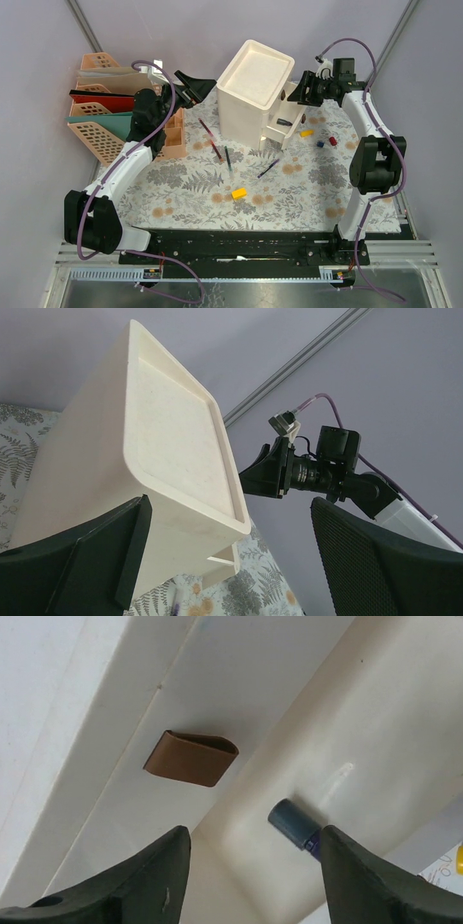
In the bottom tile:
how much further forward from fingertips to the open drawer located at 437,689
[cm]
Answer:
9 cm
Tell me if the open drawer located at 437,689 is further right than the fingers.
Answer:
Yes
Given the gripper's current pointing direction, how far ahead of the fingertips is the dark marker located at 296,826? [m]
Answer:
0.05 m
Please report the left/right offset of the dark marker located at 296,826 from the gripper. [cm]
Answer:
Right: 3 cm
